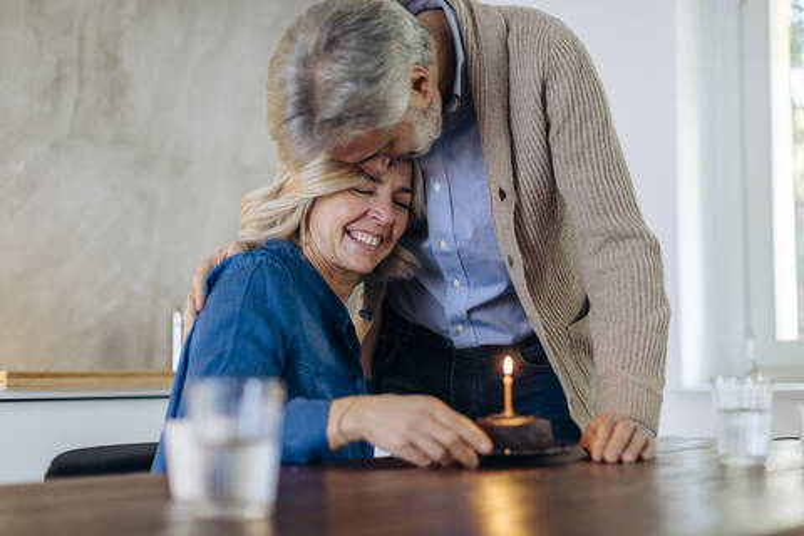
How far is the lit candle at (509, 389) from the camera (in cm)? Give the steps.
Edge pixels: (508, 355), (508, 417)
True size: about 7.8 cm
Size in the image = 417 - 355 = 62 px
Focal length: about 890 px
Distance = focal length * true size / size in the image = 890 * 7.8 / 62 = 112.0 cm
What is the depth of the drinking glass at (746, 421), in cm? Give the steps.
Edge pixels: (741, 376), (745, 466)
True size: about 11.0 cm
Size in the image = sqrt((745 - 741)^2 + (466 - 376)^2) = 90 px
Distance = focal length * true size / size in the image = 890 * 11.0 / 90 = 108.8 cm
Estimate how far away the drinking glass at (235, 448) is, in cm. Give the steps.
Edge pixels: (234, 377), (234, 518)
True size: about 10.0 cm
Size in the image = 518 - 377 = 141 px
Distance = focal length * true size / size in the image = 890 * 10.0 / 141 = 63.1 cm
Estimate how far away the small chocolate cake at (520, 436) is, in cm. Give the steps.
Edge pixels: (479, 426), (552, 431)
True size: about 9.2 cm
Size in the image = sqrt((552 - 479)^2 + (431 - 426)^2) = 73 px
Distance = focal length * true size / size in the image = 890 * 9.2 / 73 = 112.2 cm
